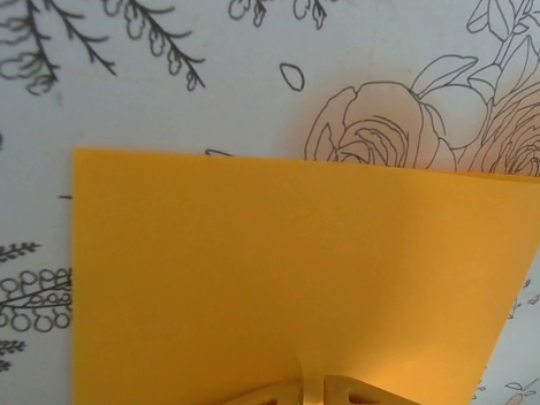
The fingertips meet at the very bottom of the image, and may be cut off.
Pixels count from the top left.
**Question:** In this picture, the orange paper sheet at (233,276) is left of the gripper or right?
**Answer:** Left.

**Question:** Guess how far the orange paper sheet is from the lens. Roughly is fine. Say it as you would aloud.
**Answer:** Three inches.

